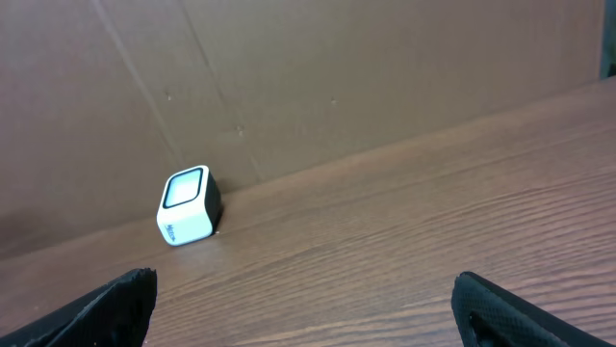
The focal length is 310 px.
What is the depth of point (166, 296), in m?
0.421
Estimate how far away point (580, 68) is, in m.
0.549
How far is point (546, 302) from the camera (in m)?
0.249
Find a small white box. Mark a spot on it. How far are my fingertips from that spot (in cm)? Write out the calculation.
Where the fingertips would meet: pixel (304, 287), depth ≈ 9.5 cm
Small white box: pixel (189, 213), depth ≈ 50.5 cm
Forward = object depth - fingertip depth = 50.5 - 9.5 = 41.0 cm
Right of the fingertips ≈ -18.8 cm
Down from the fingertips ≈ 3.2 cm
Straight-line distance = sqrt(forward^2 + right^2 + down^2) = sqrt(41.0^2 + (-18.8)^2 + 3.2^2) = 45.2 cm
